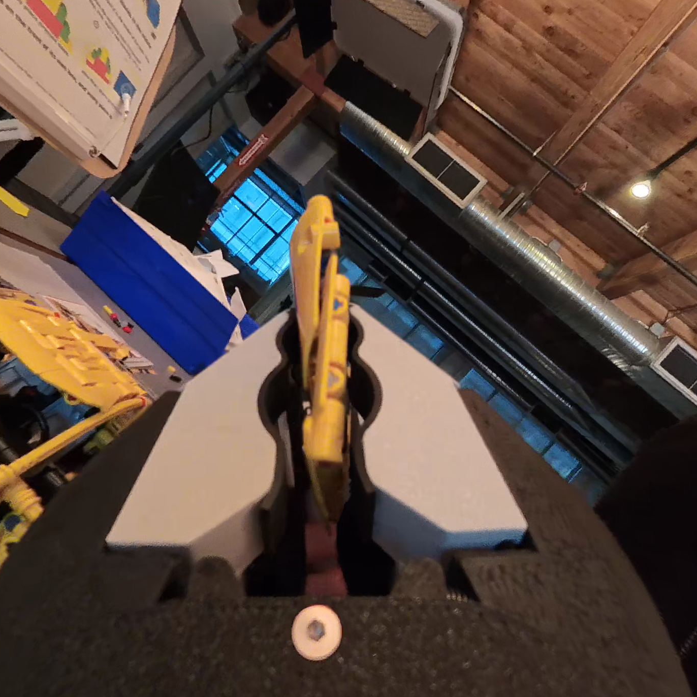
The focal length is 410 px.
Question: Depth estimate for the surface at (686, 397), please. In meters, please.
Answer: 3.366 meters

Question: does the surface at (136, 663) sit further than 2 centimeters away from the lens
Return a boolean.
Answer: true

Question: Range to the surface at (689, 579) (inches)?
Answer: 11.0 inches

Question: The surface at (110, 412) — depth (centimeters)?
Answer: 17.0 centimeters

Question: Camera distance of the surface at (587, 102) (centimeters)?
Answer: 256.9 centimeters

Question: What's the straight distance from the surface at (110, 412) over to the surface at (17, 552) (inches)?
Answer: 4.8 inches

